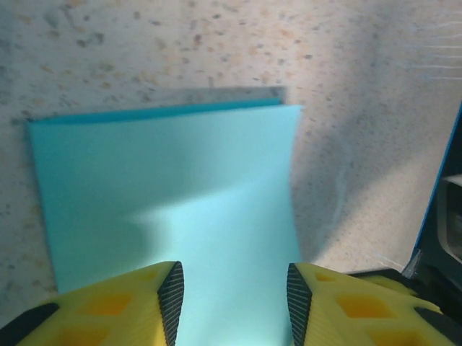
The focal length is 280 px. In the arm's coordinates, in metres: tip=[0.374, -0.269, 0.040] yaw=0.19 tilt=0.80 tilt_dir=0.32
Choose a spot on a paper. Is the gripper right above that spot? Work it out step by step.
Paper: at (191, 189)
Spot straight below the gripper: (186, 242)
Offset right in the picture ≈ 0.004 m
Offset up in the picture ≈ 0.022 m
Picture right, in the arm's axes = (cos(yaw), sin(yaw)) = (cos(0.19), sin(0.19)) = (0.982, 0.189)
Picture up, in the arm's axes = (-sin(yaw), cos(yaw)) = (-0.189, 0.982)
Move = offset right * picture right + offset up * picture up = 0.004 * (0.982, 0.189) + 0.022 * (-0.189, 0.982) = (0.000, 0.022) m
New position = tip + move = (0.374, -0.269) + (0.000, 0.022) = (0.374, -0.247) m
Length of the move = sqrt(0.000^2 + 0.022^2) = 0.022 m
Lined up (within 0.02 m)? 0.022 >= 0.02, so no
